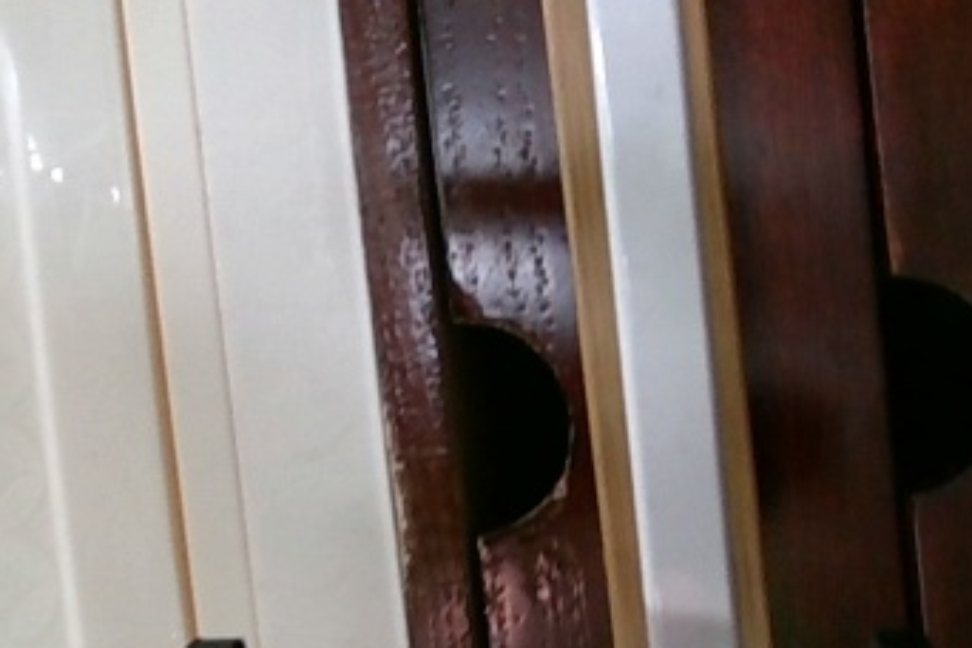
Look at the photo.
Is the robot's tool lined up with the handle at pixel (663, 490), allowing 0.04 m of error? yes
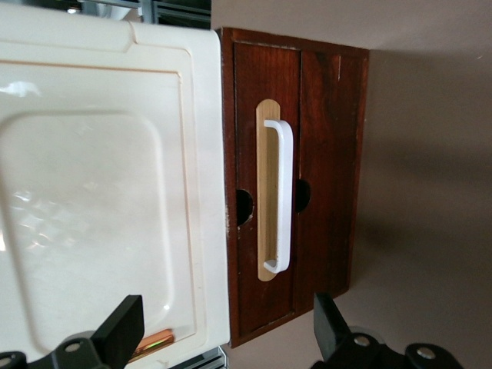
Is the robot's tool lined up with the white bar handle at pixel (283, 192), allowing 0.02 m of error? no
